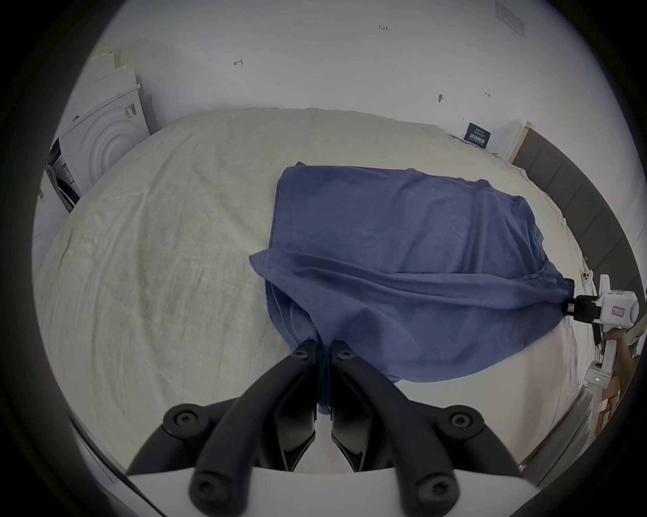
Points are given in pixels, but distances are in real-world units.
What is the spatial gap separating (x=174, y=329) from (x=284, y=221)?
18.1cm

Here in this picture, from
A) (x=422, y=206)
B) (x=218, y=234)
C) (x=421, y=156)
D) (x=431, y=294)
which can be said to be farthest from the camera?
(x=421, y=156)

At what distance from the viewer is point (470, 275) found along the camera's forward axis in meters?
0.188

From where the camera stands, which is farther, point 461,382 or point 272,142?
point 272,142

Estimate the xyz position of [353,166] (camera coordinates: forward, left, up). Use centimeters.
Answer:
(32.6, -5.6, 17.3)

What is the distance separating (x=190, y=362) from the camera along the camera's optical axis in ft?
0.442

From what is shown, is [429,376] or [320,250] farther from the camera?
[320,250]

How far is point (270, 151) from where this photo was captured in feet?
1.136

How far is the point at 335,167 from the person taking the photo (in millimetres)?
285

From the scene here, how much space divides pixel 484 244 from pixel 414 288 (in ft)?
0.571

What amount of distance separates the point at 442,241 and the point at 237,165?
0.372 m

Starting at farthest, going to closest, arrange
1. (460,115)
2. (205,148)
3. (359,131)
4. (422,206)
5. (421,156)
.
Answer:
(460,115) → (359,131) → (421,156) → (205,148) → (422,206)

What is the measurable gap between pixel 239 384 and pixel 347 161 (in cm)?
38.2

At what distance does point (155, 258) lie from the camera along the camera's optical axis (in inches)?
7.48

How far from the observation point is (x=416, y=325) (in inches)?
6.46

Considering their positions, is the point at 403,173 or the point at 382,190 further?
the point at 403,173

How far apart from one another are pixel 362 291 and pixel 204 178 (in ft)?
1.072

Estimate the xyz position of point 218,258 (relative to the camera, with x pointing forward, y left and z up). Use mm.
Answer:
(200, 123, 1)

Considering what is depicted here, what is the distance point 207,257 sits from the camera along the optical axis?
199 millimetres

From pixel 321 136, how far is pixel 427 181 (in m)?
0.275

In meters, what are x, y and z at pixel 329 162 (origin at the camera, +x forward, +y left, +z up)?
(0.327, -0.009, 0.180)

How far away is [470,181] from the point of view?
35.1 centimetres

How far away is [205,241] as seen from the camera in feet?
0.694
